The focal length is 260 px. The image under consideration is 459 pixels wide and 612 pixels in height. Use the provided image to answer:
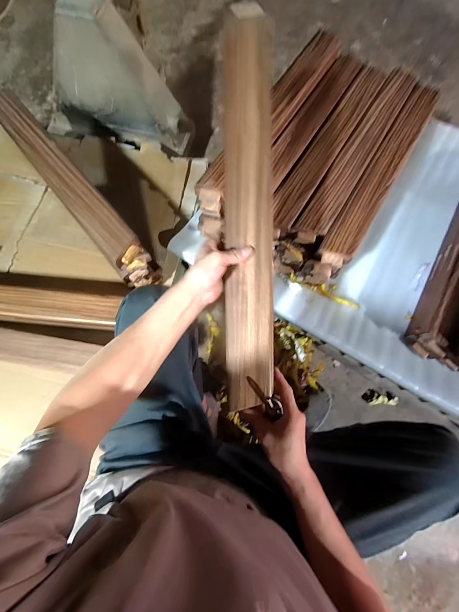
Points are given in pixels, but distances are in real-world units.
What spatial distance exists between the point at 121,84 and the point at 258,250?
0.87 metres

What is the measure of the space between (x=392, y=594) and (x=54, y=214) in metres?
1.51

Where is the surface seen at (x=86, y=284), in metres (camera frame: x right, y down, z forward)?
(-0.490, -0.070, 0.892)

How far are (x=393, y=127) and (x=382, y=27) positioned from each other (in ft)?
4.72

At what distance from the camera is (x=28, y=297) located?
66.9 cm

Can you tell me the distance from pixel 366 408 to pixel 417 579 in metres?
0.46

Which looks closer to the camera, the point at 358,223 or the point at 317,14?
the point at 358,223

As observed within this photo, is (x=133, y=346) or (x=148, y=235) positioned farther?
(x=148, y=235)

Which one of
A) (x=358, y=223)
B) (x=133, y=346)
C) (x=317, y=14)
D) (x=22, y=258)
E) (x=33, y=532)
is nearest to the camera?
(x=33, y=532)

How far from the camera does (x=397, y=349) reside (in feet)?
2.42

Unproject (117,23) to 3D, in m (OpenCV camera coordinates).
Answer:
(-0.334, -0.839, 0.778)

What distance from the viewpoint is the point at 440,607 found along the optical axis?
732 mm

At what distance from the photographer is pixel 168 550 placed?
0.21 m

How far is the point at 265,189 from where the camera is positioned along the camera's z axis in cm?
42.5

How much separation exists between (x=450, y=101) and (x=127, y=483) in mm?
2067

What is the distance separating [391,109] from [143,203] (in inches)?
31.17

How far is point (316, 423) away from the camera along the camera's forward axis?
0.80m

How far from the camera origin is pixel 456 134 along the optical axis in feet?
3.20

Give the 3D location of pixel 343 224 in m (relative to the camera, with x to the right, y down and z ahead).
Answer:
(0.276, -0.194, 0.635)

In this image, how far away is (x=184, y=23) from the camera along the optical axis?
1417 millimetres

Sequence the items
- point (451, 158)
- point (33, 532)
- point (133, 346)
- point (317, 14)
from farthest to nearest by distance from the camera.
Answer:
point (317, 14), point (451, 158), point (133, 346), point (33, 532)

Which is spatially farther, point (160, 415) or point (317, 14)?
point (317, 14)

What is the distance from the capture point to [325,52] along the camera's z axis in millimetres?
776
